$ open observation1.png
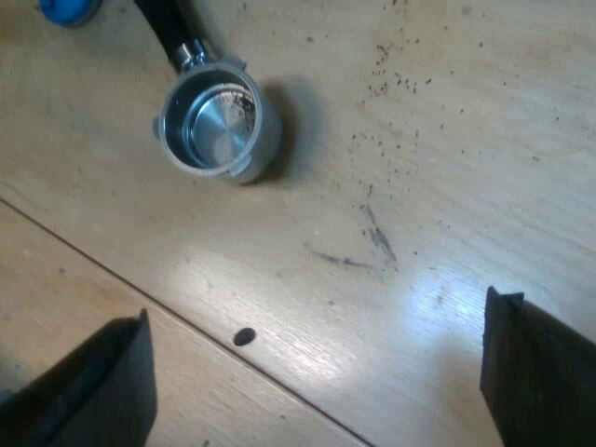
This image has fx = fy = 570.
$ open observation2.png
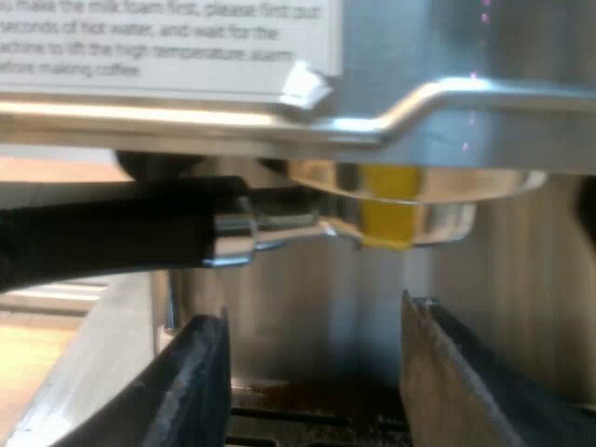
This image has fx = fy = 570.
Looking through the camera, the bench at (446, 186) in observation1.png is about 27.6 cm away.
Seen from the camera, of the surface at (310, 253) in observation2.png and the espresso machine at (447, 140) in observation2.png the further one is the surface at (310, 253) in observation2.png.
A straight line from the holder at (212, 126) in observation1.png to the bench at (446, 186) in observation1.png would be 13.0 cm long.
